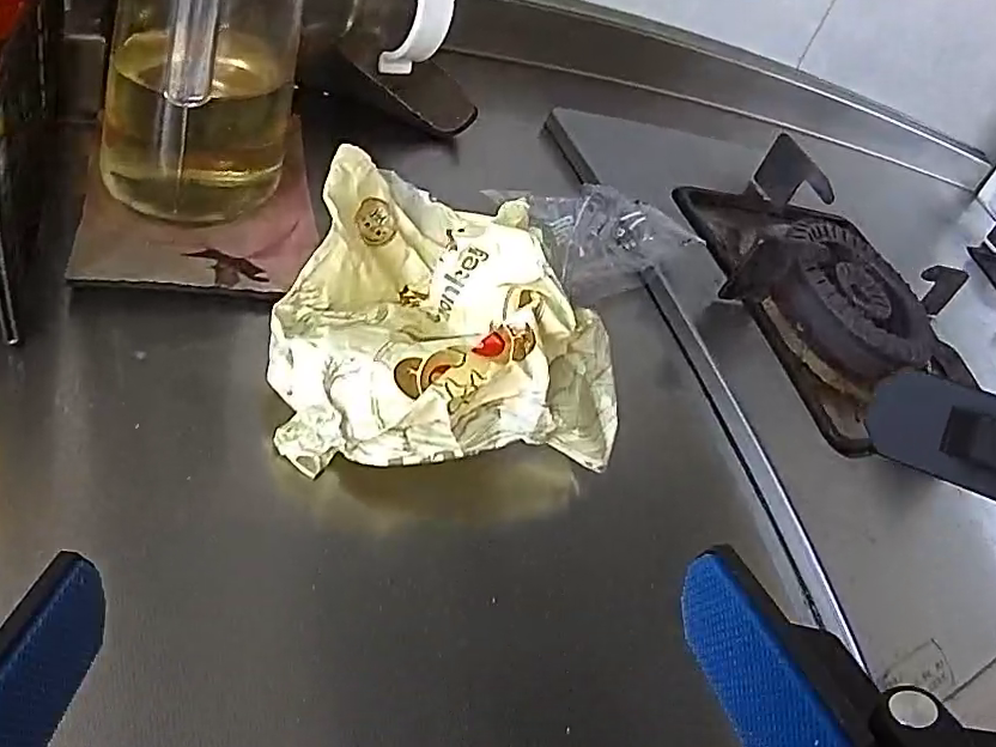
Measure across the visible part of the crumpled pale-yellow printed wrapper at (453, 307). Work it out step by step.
True span ≈ 9.9 cm
Endpoints: (272, 312), (573, 304)
Span in pixels = √((573 − 272)² + (312 − 304)²) = 301 px
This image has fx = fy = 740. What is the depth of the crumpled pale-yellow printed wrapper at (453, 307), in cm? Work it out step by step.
Depth = focal length × true span / span in pixels = 740 × 9.9 / 301 = 24.3 cm
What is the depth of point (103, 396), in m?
0.23
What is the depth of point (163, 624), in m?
0.19
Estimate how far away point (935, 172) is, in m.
0.71
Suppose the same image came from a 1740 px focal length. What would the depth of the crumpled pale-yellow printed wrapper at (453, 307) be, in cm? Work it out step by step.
Depth = focal length × true span / span in pixels = 1740 × 9.9 / 301 = 57.2 cm
